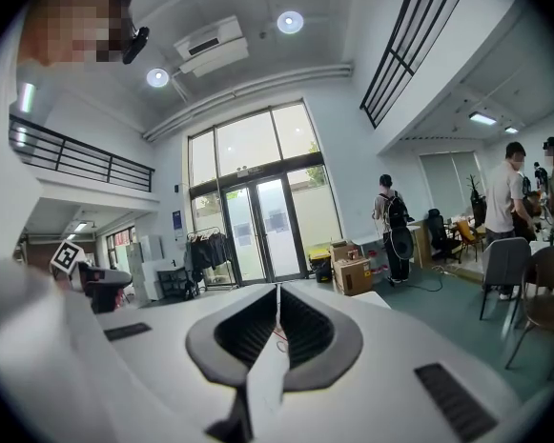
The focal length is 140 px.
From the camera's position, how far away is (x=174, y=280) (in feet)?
9.872

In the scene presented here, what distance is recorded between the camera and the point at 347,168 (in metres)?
2.646

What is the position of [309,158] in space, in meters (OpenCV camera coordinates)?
(0.727, -1.420, 3.036)

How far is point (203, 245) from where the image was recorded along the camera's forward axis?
2.898 meters

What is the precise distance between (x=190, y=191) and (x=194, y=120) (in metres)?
2.100

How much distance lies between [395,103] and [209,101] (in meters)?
4.039

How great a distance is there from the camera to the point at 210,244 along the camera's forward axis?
284.9 cm

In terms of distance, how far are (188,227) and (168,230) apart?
712mm

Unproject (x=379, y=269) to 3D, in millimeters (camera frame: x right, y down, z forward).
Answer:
(1679, 806, 2029)

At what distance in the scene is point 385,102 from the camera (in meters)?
1.767

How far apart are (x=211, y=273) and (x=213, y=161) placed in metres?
2.980

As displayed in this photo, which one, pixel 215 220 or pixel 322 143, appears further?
pixel 215 220

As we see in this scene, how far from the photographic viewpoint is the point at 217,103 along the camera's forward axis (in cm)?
289.3

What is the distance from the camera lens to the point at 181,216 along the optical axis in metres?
3.311

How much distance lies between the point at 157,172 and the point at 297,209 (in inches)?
168.26

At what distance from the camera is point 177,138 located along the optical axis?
3466 millimetres

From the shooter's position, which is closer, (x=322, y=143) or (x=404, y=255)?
(x=404, y=255)

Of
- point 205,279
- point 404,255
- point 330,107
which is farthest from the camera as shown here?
point 205,279

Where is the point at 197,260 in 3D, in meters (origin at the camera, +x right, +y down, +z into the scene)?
(-1.748, 0.872, 2.938)

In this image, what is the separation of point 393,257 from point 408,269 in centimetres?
33.7

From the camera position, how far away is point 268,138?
325.6 cm

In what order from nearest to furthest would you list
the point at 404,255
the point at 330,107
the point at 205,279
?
the point at 404,255
the point at 330,107
the point at 205,279

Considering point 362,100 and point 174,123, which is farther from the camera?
point 174,123
